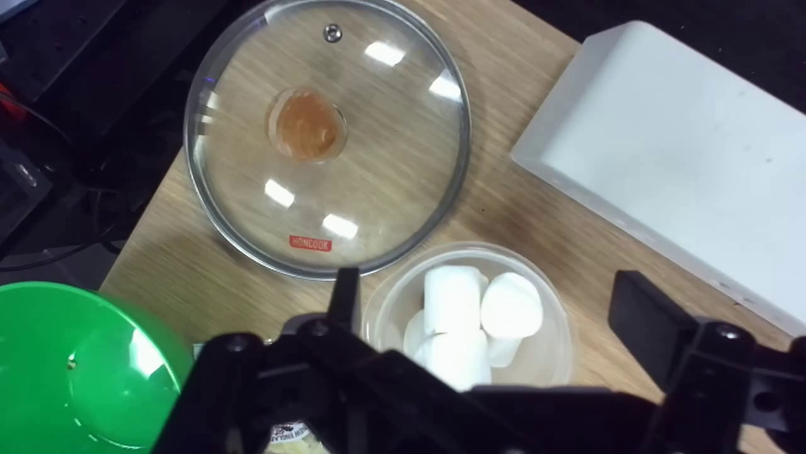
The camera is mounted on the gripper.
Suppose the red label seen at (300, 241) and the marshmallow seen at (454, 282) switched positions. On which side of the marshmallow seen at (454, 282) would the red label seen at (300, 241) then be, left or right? right
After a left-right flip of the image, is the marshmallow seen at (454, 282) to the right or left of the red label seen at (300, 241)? left
